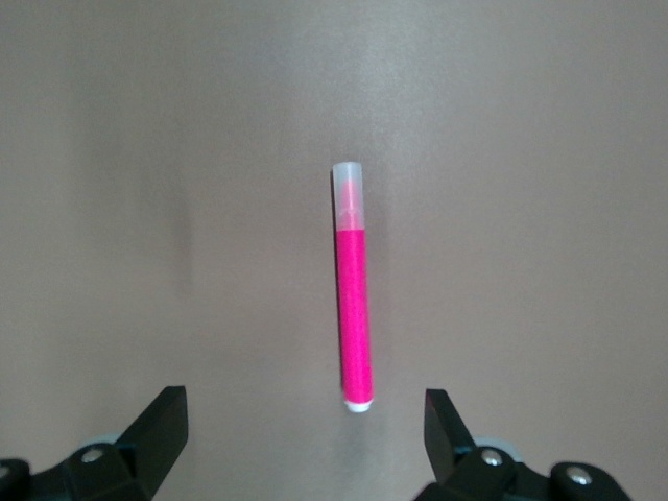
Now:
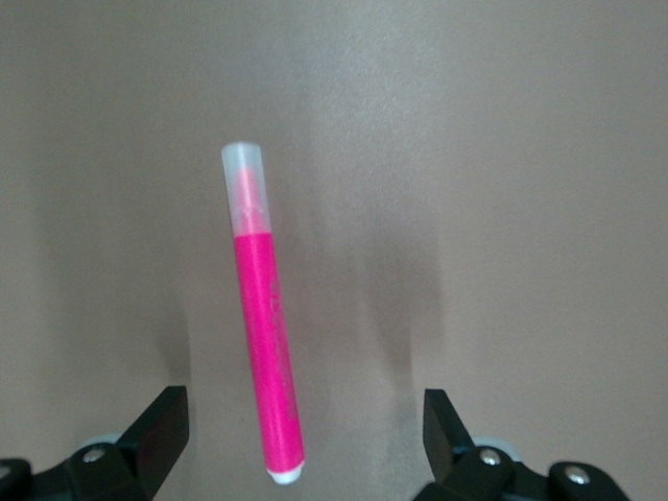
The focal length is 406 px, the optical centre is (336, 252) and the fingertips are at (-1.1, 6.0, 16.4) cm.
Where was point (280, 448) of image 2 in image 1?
[359, 386]
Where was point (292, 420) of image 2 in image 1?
[368, 368]
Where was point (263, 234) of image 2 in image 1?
[360, 230]
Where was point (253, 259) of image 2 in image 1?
[352, 248]
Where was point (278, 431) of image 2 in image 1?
[358, 374]
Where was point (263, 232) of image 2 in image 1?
[360, 228]
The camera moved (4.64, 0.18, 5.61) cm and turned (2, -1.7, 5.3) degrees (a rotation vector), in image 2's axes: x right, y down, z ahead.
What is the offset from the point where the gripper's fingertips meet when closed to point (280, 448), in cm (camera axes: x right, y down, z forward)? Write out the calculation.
Same point in image 1: (359, 386)
Lens distortion: small
Without the rotation = (359, 386) rotated by (-2, 1.7, -5.3) degrees = (385, 399)
Shift in x = 385 - 280 = 105 px
Pixels from centre = 385 - 336 = 49 px
Depth = (focal length * move right - pixels from centre * move ahead) / shift = (406 * 4.64 - 49 * 5.61) / 105 = (1883.84 - 274.89) / 105 = 1608.95 / 105 = 15.3 cm
Right of the camera = (x - centre x) * depth / focal length = (280 - 336) * 15.3 / 406 = -2.1 cm
Down from the camera = (y - centre y) * depth / focal length = (448 - 252) * 15.3 / 406 = 7.4 cm
From the fingertips = (right, down, depth) - fingertips = (-2.1, 7.4, 15.3) - (-1.1, 6.0, 16.4) = (-1.0, 1.4, -1.1) cm
Is that point where the fingertips would close? maybe
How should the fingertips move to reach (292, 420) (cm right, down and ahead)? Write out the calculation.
Same point in image 1: (368, 368)
Lens distortion: small
Without the rotation = (368, 368) rotated by (-2, 1.7, -5.3) degrees = (392, 380)
Shift in x = 392 - 292 = 100 px
Pixels from centre = 392 - 336 = 56 px
Depth = (focal length * move right - pixels from centre * move ahead) / shift = (406 * 4.64 - 56 * 5.61) / 100 = (1883.84 - 314.16) / 100 = 1569.68 / 100 = 15.7 cm
Right of the camera = (x - centre x) * depth / focal length = (292 - 336) * 15.7 / 406 = -1.7 cm
Down from the camera = (y - centre y) * depth / focal length = (420 - 252) * 15.7 / 406 = 6.5 cm
From the fingertips = (right, down, depth) - fingertips = (-1.7, 6.5, 15.7) - (-1.1, 6.0, 16.4) = (-0.6, 0.5, -0.7) cm
Is that point where the fingertips would close? yes
